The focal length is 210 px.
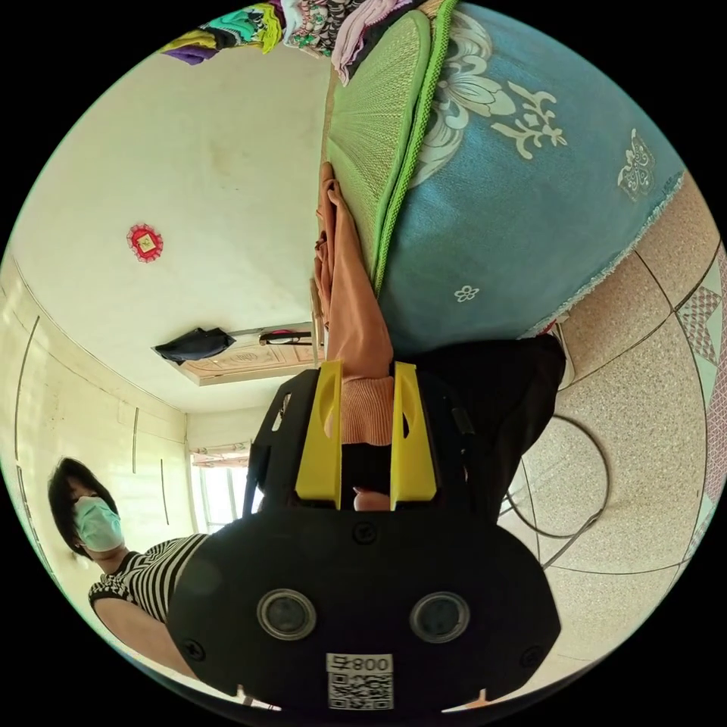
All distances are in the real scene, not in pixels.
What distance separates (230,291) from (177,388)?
2041 mm

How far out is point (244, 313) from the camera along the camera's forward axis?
1443 millimetres

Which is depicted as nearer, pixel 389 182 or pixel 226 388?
pixel 389 182

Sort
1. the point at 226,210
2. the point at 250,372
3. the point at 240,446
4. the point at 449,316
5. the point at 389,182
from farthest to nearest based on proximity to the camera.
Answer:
the point at 240,446 > the point at 250,372 > the point at 226,210 > the point at 449,316 > the point at 389,182

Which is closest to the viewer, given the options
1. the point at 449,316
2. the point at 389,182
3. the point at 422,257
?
the point at 389,182

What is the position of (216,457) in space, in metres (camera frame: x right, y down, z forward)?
(-2.484, 1.483, 2.794)

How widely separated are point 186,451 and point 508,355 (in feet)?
14.35

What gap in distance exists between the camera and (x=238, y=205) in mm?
737

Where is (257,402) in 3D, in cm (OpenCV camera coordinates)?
(-179.3, 56.2, 315.1)

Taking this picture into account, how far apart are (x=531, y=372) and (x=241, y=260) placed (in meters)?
1.41

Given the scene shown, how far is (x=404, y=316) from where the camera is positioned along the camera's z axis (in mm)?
219

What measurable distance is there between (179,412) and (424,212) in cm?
427.9

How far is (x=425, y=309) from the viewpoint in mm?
205

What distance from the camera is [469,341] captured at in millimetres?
281

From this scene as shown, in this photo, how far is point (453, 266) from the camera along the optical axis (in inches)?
6.12

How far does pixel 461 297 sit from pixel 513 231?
0.08 m

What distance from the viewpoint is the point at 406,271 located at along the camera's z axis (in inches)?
6.71

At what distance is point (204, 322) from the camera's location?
137.7cm

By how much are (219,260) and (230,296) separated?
0.32 meters

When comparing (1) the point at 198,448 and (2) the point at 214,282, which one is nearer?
(2) the point at 214,282

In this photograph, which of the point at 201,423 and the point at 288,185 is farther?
the point at 201,423

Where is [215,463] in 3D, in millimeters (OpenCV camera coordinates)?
(-2500, 1565, 2749)

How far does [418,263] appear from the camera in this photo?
0.16 metres
